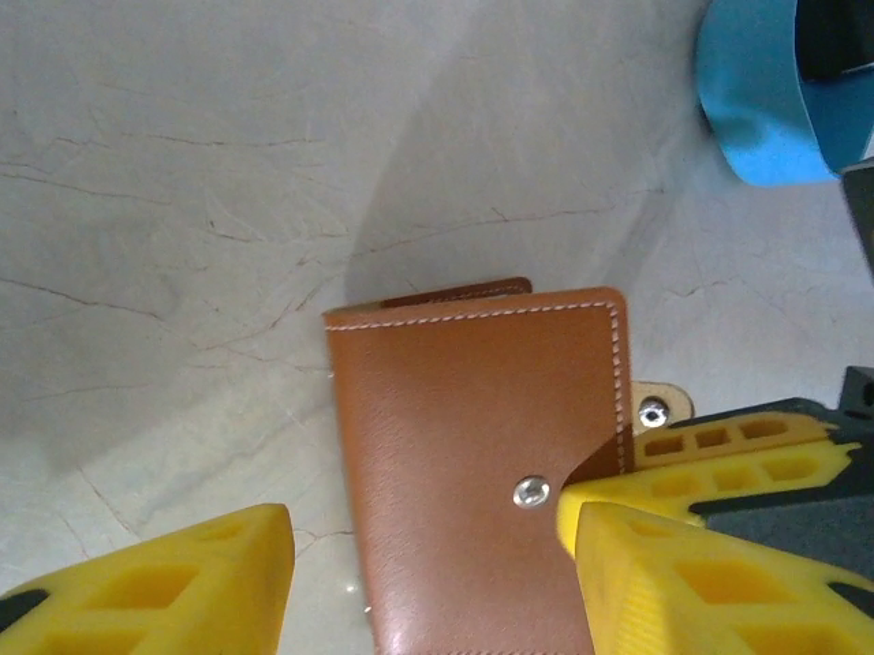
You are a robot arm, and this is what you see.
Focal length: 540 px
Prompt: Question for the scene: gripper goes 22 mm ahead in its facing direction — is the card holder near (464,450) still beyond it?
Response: Yes.

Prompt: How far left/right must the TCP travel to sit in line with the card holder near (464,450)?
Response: Best guess: 9 mm right.

